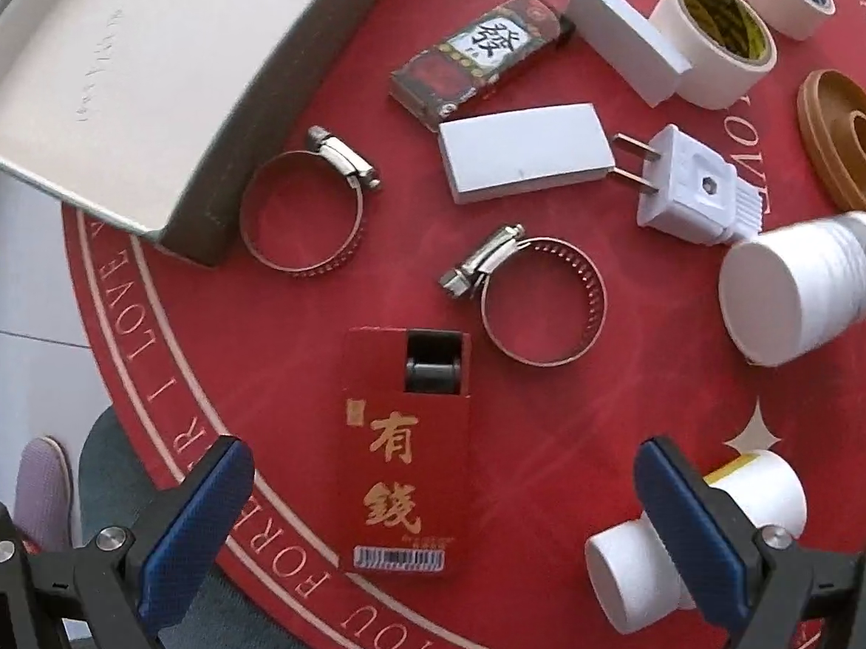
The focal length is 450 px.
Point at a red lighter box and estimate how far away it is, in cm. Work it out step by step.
Pixel: (406, 458)
Opposite edges: (340, 451), (466, 453)
Size in pixels = sqrt((466 - 340)**2 + (453 - 451)**2) = 126 px
Actual size ~ 3.2 cm
Distance = focal length * actual size / size in pixels = 450 * 3.2 / 126 = 11.4 cm
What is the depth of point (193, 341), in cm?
12.3
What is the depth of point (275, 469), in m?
0.12
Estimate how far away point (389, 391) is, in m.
0.11
